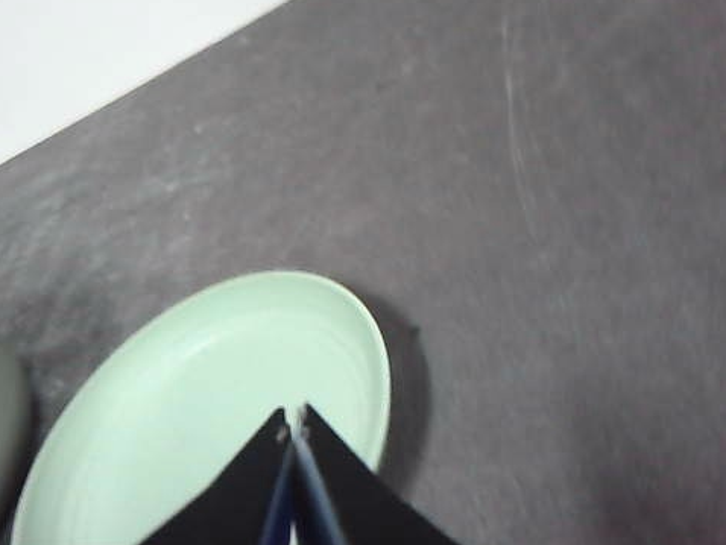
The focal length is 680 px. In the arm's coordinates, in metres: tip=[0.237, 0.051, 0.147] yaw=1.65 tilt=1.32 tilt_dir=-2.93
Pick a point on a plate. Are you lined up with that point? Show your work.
Plate: pixel (193, 403)
Where the gripper would land if it went straight down: below the image
Error right in the image ≈ -0.120 m
Error up in the image ≈ 0.159 m
Image right, in the arm's axes = (cos(yaw), sin(yaw)) = (cos(1.65), sin(1.65)) = (-0.079, 0.997)
Image up, in the arm's axes = (-sin(yaw), cos(yaw)) = (-0.997, -0.079)
Move = error right × image right + error up × image up = -0.120 × (-0.079, 0.997) + 0.159 × (-0.997, -0.079) = (-0.149, -0.132) m
Target = tip + move = (0.237, 0.051) + (-0.149, -0.132) = (0.088, -0.081) m
Distance to move = √((-0.149)² + (-0.132)²) = 0.199 m
Lined up (within 0.02 m)? 0.199 ≥ 0.02, so no
